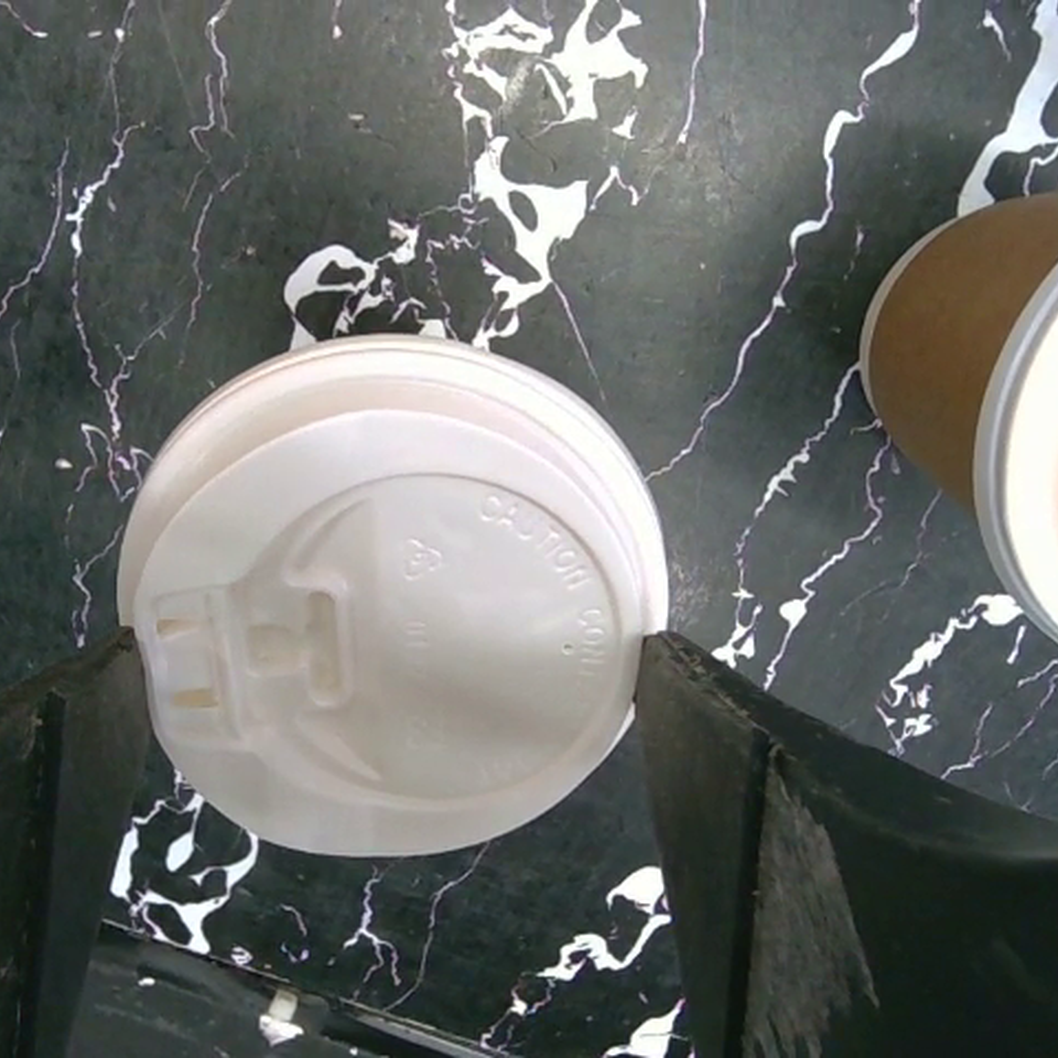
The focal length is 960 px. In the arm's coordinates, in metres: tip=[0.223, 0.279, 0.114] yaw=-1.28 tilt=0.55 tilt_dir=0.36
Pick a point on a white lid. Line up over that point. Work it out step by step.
White lid: pixel (391, 591)
Where the gripper would land: (390, 651)
Offset right in the picture: about 0.001 m
Offset up in the picture: about 0.012 m
Picture right, in the arm's axes = (cos(yaw), sin(yaw)) = (cos(-1.28), sin(-1.28)) = (0.287, -0.958)
Picture up, in the arm's axes = (-sin(yaw), cos(yaw)) = (0.958, 0.287)
Move = offset right * picture right + offset up * picture up = 0.001 * (0.287, -0.958) + 0.012 * (0.958, 0.287) = (0.012, 0.002) m
Target = tip + move = (0.223, 0.279) + (0.012, 0.002) = (0.235, 0.281) m
Length of the move = sqrt(0.012^2 + 0.002^2) = 0.012 m
Lined up already (within 0.02 m)? 0.012 < 0.02, so yes
